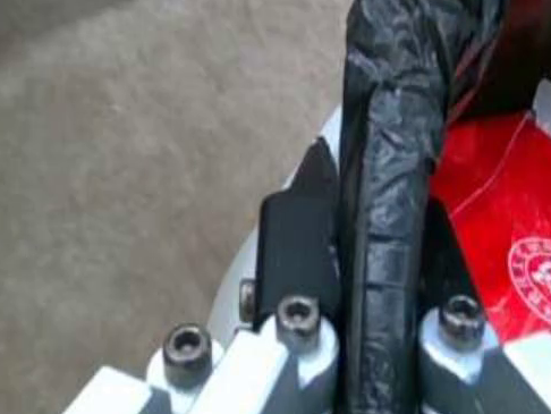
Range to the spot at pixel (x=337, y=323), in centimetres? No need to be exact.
10 cm
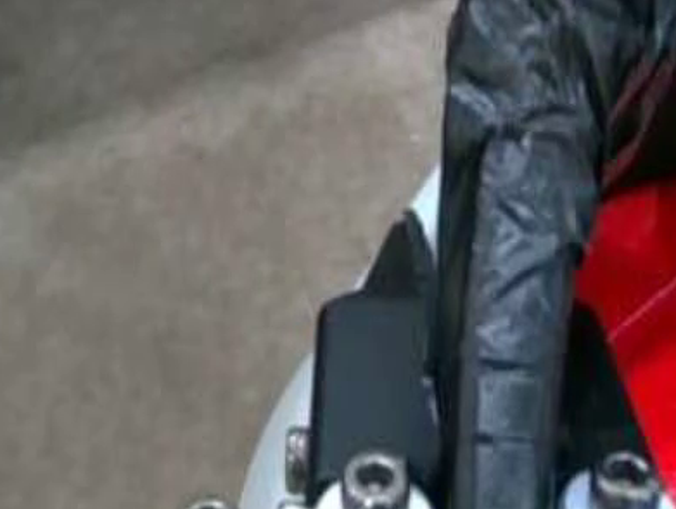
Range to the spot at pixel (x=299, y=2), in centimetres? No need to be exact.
64 cm
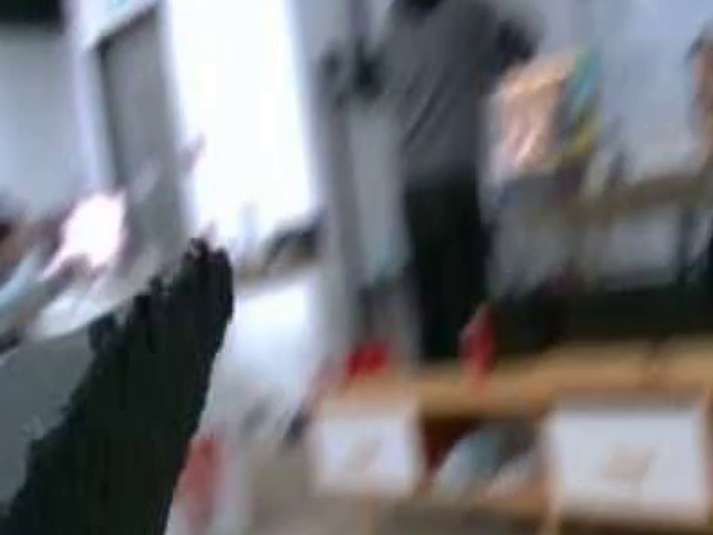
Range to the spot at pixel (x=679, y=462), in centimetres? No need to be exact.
183 cm
